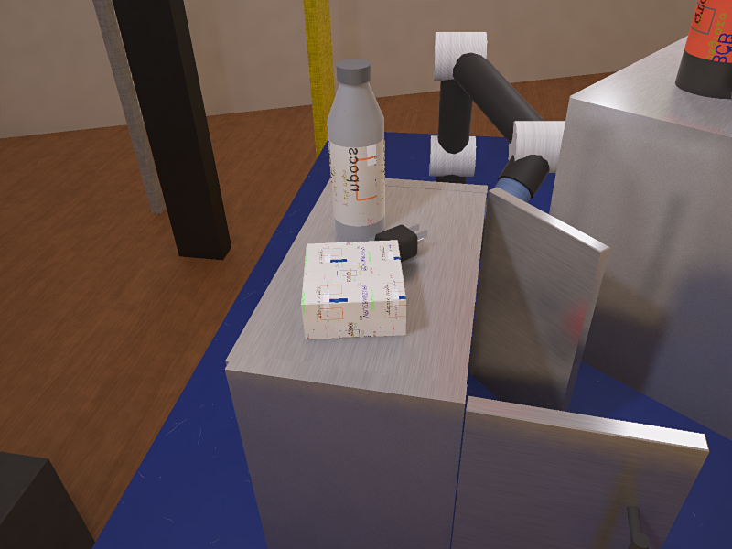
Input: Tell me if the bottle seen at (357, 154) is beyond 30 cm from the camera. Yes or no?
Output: Yes
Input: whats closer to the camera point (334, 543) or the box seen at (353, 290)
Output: I'd say the box seen at (353, 290).
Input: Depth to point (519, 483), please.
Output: It's 43.3 cm away.
